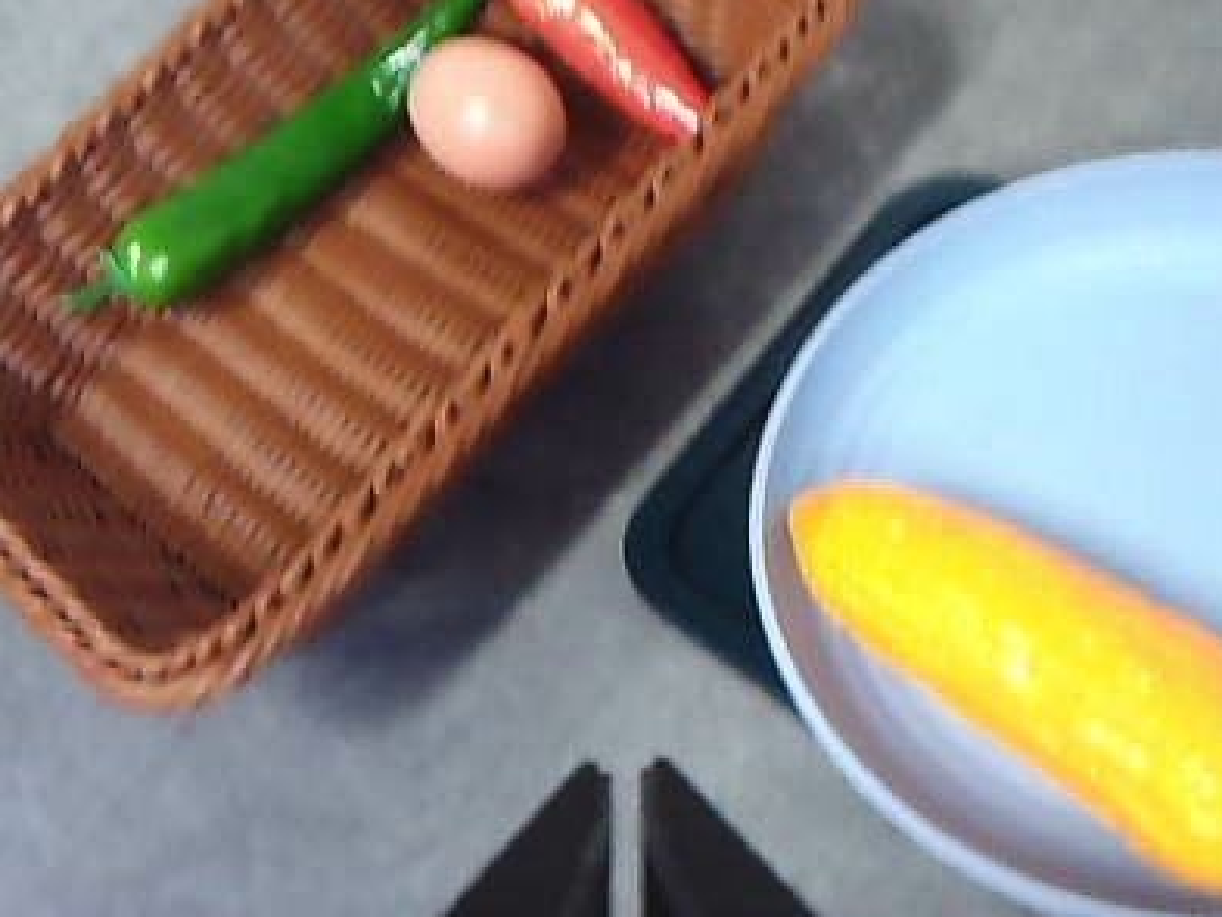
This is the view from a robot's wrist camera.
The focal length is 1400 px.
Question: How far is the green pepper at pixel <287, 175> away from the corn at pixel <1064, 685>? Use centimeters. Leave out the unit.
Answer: 28.7

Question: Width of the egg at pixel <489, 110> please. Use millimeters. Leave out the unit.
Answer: 50

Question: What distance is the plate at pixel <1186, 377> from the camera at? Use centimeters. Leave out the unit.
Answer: 37.2

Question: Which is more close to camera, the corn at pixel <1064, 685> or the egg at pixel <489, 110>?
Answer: corn

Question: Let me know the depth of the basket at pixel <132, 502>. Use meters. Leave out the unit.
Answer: 0.436

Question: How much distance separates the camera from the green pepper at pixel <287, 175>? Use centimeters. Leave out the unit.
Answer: 45.0

